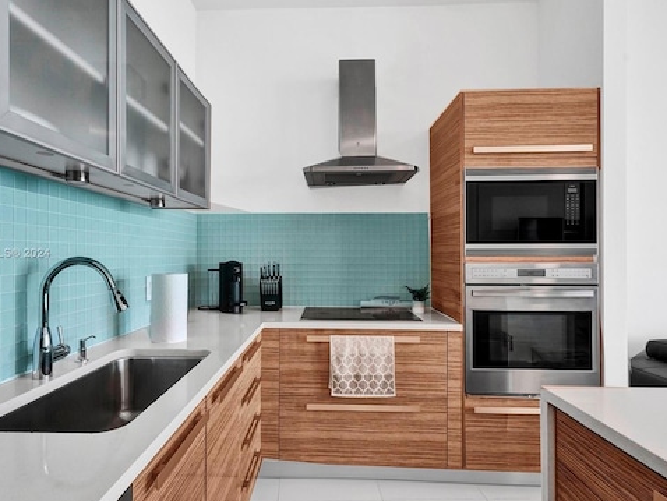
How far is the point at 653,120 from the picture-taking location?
9.89ft

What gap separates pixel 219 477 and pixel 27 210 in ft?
3.46

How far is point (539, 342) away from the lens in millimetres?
2366

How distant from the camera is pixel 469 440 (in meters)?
2.37

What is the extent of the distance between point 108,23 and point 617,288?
251 cm

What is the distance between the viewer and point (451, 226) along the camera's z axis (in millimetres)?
2549

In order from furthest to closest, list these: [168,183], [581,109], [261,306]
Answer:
[261,306]
[581,109]
[168,183]

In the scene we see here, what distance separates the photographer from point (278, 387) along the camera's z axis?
241 cm

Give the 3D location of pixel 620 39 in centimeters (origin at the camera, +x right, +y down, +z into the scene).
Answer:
(147, -108, 230)

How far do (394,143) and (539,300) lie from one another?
1.39 m

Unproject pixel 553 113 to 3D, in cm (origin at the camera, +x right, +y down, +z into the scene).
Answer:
(114, -71, 232)

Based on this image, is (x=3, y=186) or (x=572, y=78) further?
(x=572, y=78)

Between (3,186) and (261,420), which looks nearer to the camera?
(3,186)

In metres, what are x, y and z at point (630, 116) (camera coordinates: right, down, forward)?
(2.02, -0.91, 3.06)

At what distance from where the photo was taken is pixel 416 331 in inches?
94.7

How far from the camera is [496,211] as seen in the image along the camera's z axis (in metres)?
2.36

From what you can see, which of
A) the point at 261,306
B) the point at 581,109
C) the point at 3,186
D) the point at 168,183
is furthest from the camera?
the point at 261,306

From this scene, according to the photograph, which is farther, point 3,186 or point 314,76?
point 314,76

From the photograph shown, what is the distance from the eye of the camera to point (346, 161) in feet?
8.77

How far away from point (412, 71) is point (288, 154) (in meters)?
1.03

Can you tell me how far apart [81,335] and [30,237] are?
455 mm

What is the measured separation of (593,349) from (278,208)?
2.06 meters

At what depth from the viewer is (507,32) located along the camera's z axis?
9.94 feet
